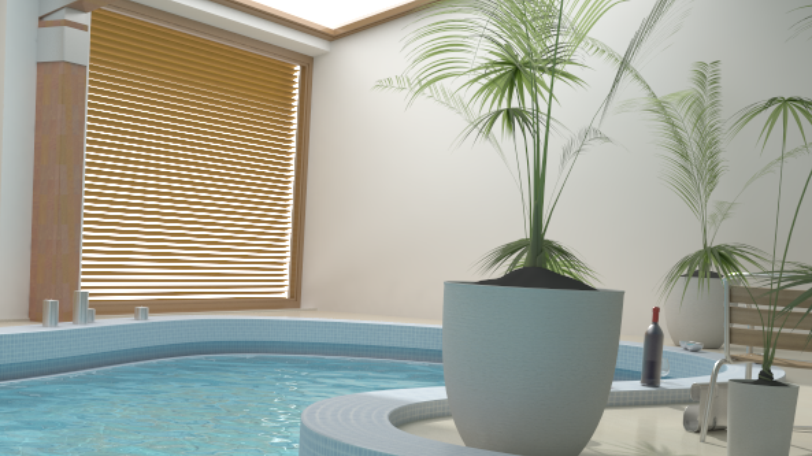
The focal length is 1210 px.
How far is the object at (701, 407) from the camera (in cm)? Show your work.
Endpoints: (697, 382), (697, 432)
Real size: about 23.0 cm
Apparent size = 432 - 382 = 50 px
Distance = focal length * real size / apparent size = 1210 * 23.0 / 50 = 556.6 cm
